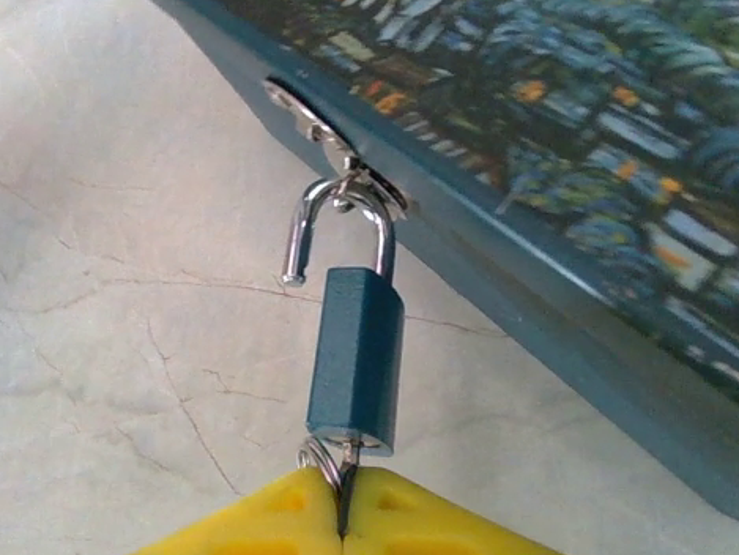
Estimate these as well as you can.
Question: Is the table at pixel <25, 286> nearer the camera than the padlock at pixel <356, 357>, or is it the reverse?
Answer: padlock

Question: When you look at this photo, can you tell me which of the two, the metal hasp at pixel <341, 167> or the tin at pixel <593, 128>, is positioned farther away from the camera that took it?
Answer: metal hasp

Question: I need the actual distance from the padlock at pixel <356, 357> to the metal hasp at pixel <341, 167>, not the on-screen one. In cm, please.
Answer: 3.5

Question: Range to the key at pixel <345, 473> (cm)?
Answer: 8.7

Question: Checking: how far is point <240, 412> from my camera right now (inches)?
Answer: 6.1

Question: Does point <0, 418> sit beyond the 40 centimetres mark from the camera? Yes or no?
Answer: No.

